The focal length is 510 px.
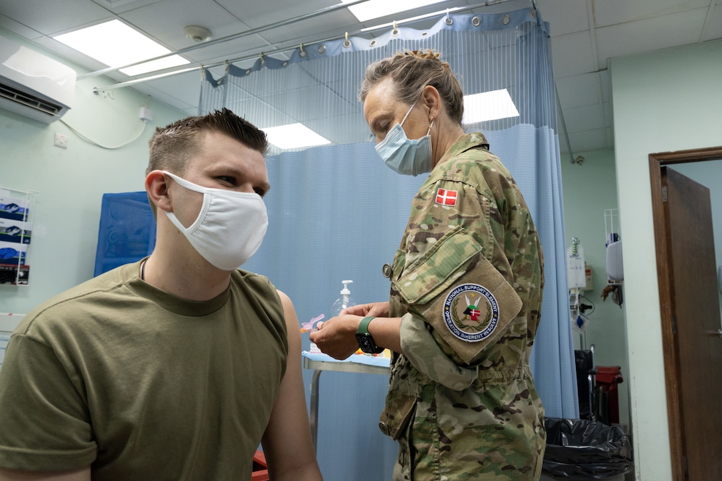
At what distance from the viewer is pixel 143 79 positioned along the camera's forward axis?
3.68 meters

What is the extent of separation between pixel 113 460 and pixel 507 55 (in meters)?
2.27

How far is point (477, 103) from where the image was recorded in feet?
7.87

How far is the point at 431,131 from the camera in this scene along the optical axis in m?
1.28

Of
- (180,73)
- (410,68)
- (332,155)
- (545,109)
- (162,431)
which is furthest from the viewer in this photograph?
(180,73)

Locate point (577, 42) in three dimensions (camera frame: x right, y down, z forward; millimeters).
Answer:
(1347, -1230, 3152)

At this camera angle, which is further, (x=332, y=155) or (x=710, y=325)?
(x=710, y=325)

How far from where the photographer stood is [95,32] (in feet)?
10.9

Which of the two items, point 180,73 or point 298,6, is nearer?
point 298,6

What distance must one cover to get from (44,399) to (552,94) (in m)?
2.31

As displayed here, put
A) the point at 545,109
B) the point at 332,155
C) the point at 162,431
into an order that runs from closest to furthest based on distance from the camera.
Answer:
the point at 162,431 < the point at 545,109 < the point at 332,155

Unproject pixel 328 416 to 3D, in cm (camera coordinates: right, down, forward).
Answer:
(-16, 89, 256)

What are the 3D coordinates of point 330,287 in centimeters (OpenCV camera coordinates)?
(-16, 25, 266)

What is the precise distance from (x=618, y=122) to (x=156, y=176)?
3.17 m

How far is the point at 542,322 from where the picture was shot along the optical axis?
7.13 feet

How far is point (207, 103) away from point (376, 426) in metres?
2.23

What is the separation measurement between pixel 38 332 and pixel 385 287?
191 cm

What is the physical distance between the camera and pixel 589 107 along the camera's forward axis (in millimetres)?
4207

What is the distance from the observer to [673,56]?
10.5 feet

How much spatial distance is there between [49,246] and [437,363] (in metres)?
3.60

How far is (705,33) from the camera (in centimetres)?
303

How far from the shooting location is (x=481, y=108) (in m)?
2.38

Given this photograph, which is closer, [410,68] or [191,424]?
[191,424]
